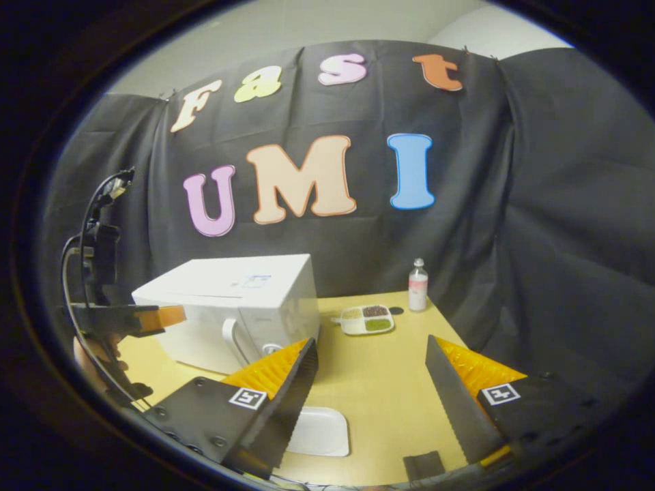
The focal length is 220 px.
As the crow flies, the surface at (427, 382) to the small pink-labelled bottle near (418, 285) is 32.8 centimeters.
Looking through the camera, the surface at (427, 382) is about 33.3 centimeters away.
Of the small pink-labelled bottle near (418, 285) and the surface at (237, 217), the one with the larger depth is the surface at (237, 217).
The camera sees the surface at (505, 118) at a depth of 49.2 centimeters.
